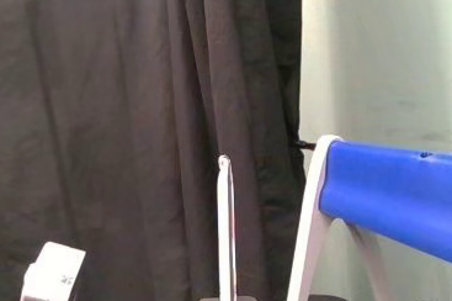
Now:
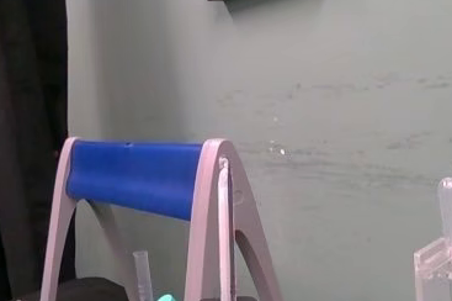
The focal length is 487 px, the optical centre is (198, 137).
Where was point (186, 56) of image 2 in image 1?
out of view
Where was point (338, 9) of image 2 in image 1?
out of view
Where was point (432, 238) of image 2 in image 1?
out of view
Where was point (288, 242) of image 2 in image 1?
out of view
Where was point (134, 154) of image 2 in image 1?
[439, 174]
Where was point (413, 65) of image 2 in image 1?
out of view
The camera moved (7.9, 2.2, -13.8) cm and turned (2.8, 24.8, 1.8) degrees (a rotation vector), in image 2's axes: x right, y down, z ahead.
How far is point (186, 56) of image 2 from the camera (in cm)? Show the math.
In image 1: out of view, so can't triangulate
Estimated depth ~ 104.1 cm
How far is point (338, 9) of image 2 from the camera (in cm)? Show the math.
In image 1: out of view, so can't triangulate
Estimated depth ~ 73.8 cm
